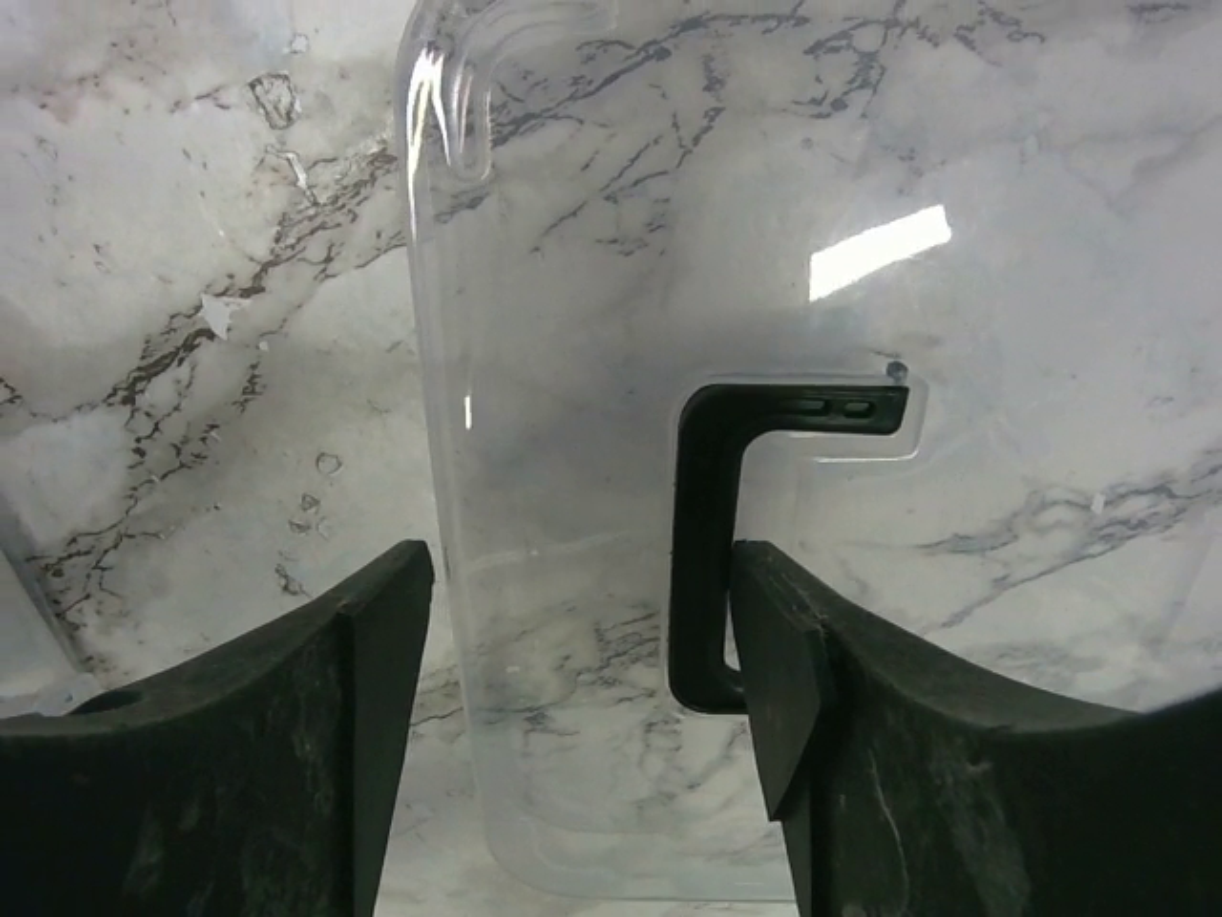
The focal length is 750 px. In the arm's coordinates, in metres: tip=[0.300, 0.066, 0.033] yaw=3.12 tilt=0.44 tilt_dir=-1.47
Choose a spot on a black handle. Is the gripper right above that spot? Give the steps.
Black handle: pixel (722, 419)
Spot straight below the gripper: (587, 505)
Gap right in the image ≈ 0.028 m
Gap up in the image ≈ 0.023 m
Image right, in the arm's axes = (cos(yaw), sin(yaw)) = (cos(3.12), sin(3.12)) = (-1.000, 0.022)
Image up, in the arm's axes = (-sin(yaw), cos(yaw)) = (-0.022, -1.000)
Move = gap right · image right + gap up · image up = 0.028 · (-1.000, 0.022) + 0.023 · (-0.022, -1.000) = (-0.029, -0.022) m
New position = tip + move = (0.300, 0.066) + (-0.029, -0.022) = (0.271, 0.044) m
Distance to move = √((-0.029)² + (-0.022)²) = 0.036 m
Lined up (within 0.02 m)? 0.036 ≥ 0.02, so no
